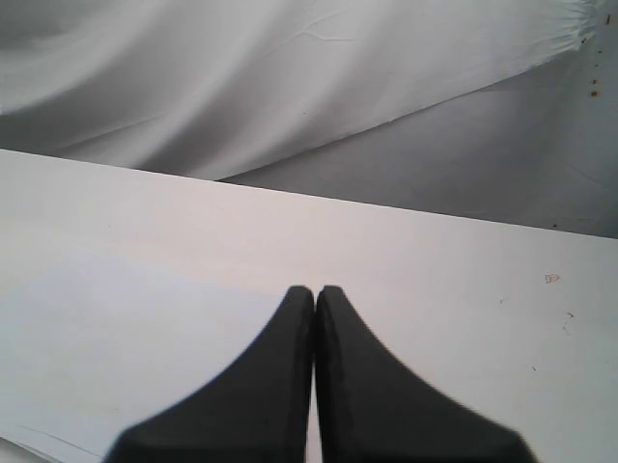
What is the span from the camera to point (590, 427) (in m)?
0.365

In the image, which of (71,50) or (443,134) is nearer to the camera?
(443,134)

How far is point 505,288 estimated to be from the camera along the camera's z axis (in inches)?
21.07

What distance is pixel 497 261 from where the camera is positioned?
591mm

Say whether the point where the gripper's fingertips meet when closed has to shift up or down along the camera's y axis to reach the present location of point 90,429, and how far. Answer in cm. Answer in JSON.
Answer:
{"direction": "down", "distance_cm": 13.2}

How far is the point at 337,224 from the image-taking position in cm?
69.4

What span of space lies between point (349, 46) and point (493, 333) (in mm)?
655

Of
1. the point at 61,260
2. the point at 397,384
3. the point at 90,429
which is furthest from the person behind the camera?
the point at 61,260

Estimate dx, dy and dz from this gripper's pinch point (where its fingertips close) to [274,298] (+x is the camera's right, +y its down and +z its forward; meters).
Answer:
(-0.038, 0.060, 0.401)

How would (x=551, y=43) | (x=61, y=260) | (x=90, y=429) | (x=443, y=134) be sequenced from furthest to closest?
1. (x=443, y=134)
2. (x=551, y=43)
3. (x=61, y=260)
4. (x=90, y=429)

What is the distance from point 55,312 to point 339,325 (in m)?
0.497

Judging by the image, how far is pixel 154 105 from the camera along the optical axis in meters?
1.140

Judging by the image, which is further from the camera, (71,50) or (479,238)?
(71,50)

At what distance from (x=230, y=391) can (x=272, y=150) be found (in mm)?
1027

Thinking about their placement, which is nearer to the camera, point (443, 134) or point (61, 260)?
point (61, 260)

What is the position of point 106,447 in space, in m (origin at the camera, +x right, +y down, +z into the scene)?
(-0.148, 0.172, 0.353)

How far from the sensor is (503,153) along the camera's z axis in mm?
938

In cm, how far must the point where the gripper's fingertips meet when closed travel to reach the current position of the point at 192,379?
32.8

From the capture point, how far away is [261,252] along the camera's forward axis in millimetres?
617

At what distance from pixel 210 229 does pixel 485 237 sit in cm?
38.2

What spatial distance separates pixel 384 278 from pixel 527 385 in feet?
0.635

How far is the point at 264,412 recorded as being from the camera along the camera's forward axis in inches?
2.43

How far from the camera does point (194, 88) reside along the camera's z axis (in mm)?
1081

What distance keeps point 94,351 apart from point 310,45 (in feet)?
2.377

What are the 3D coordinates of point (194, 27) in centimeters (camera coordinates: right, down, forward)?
(-24.3, -39.6, 102.3)

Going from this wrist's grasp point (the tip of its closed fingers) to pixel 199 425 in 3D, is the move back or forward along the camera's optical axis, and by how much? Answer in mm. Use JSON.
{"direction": "back", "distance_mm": 63}

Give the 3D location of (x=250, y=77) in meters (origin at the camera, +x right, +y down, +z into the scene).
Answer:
(-0.124, -0.291, 1.025)
